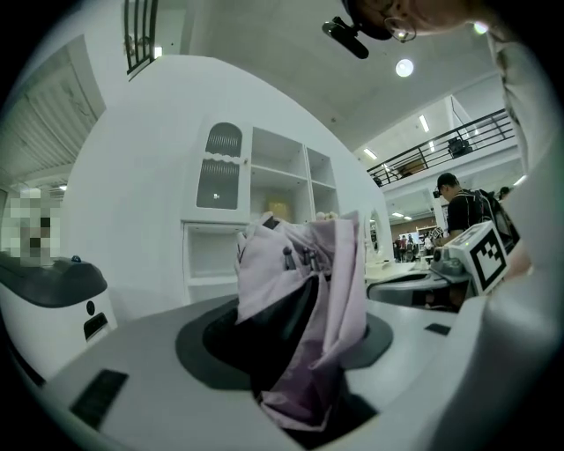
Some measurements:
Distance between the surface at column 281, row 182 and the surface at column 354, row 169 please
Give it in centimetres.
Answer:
About 142.9 cm
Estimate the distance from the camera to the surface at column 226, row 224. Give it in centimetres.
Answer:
About 55.1 cm
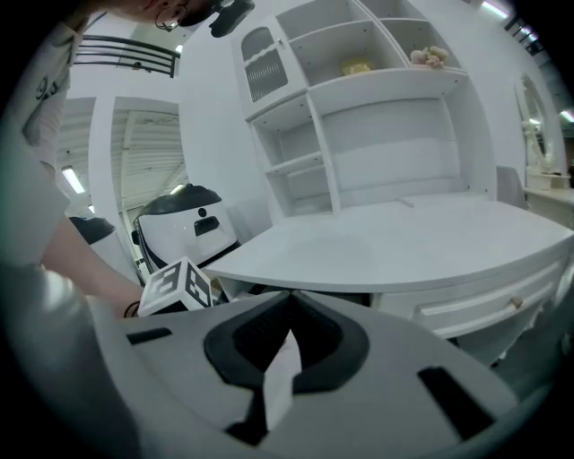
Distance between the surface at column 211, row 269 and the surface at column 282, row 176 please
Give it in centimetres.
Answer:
About 56.3 cm
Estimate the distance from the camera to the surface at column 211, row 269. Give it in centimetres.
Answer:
About 30.5 cm
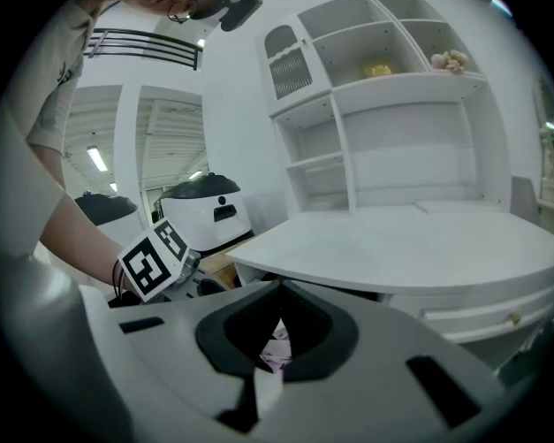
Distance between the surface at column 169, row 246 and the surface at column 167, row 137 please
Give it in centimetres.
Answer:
About 325.4 cm
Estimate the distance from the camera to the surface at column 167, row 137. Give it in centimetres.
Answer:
About 196.1 cm
